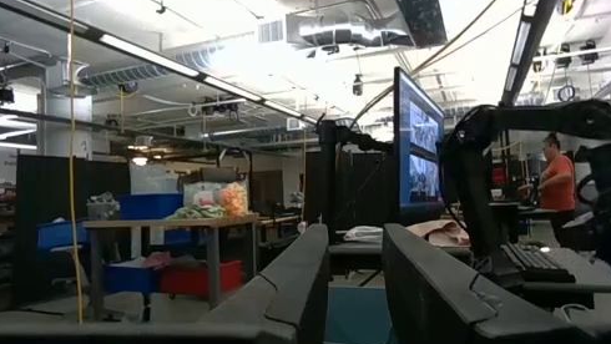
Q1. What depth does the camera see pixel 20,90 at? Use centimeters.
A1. 572

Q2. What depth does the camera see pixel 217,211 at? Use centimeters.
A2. 341

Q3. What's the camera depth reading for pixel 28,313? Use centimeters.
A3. 392

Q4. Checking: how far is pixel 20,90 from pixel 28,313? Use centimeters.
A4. 335

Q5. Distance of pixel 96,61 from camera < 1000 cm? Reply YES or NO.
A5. YES.

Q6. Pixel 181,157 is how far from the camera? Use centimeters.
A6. 589

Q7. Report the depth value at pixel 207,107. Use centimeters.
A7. 610

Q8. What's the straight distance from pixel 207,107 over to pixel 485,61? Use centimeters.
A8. 390

